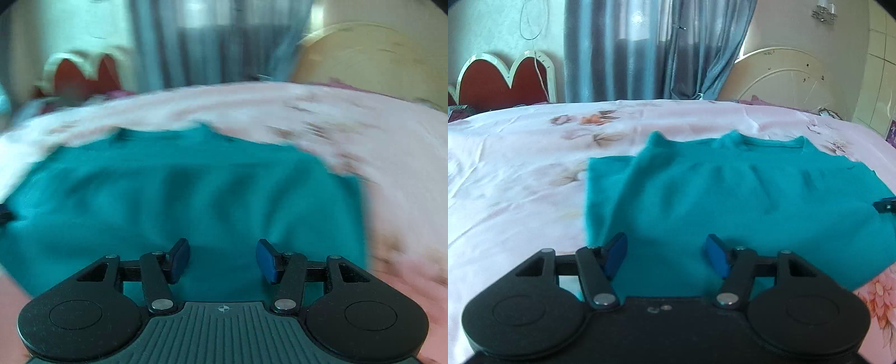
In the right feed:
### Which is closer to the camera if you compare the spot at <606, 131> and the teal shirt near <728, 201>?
The teal shirt near <728, 201>

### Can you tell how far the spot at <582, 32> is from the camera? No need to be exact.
100 cm

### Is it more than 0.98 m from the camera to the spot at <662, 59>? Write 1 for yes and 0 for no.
1

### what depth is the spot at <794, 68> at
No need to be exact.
137 cm

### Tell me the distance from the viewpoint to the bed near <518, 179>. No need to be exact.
21 cm

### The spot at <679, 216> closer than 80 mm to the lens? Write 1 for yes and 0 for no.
0

